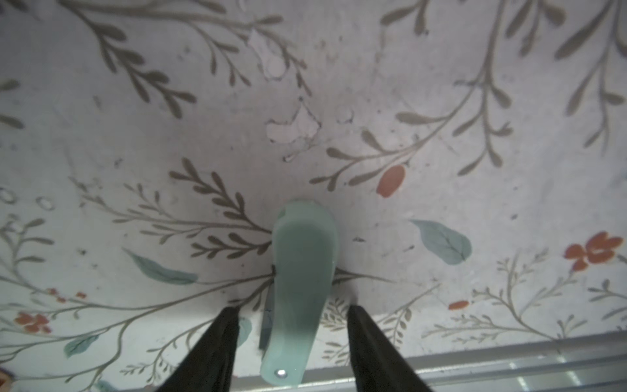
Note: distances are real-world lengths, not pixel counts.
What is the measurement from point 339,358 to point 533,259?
0.093 m

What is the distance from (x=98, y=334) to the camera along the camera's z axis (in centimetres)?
10.3

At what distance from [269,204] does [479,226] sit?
7.6cm

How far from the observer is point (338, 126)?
2.47 inches

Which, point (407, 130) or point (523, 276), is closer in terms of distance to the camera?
point (407, 130)

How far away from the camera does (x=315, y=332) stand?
9.1 cm

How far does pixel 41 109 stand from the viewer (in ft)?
0.196

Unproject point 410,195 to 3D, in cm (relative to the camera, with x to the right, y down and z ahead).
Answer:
(3.7, 0.0, 7.3)

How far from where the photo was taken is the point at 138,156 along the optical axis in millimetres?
65

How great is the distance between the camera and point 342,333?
0.102 meters

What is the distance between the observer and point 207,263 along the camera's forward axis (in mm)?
83

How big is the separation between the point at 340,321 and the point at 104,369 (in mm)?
128

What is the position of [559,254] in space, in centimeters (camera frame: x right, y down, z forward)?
(10.1, 2.2, 8.5)

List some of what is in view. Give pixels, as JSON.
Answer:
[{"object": "mint-teal fruit knife", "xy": [302, 272]}]

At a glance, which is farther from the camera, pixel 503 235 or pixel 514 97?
pixel 503 235

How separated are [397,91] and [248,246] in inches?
2.59

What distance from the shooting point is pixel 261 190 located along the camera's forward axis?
2.77 inches

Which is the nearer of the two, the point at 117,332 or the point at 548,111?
the point at 548,111
